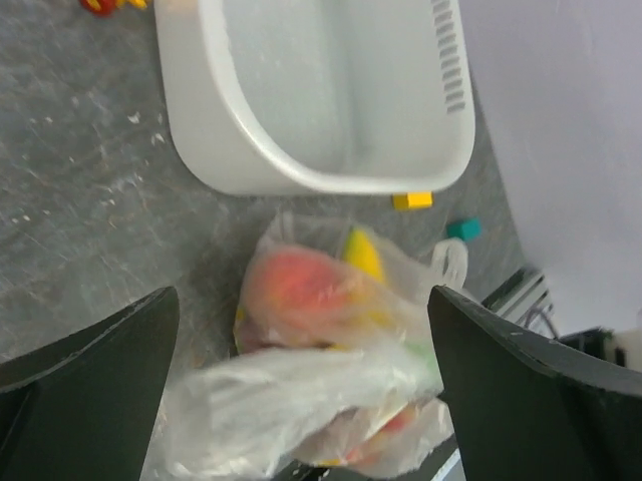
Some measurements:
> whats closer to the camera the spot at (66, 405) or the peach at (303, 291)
The spot at (66, 405)
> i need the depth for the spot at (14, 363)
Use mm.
82 mm
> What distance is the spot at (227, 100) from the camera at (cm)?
25.3 cm
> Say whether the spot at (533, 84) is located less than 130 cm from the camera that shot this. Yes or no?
Yes
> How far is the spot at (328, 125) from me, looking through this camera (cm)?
50.9 cm
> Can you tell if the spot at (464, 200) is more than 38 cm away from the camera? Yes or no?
Yes
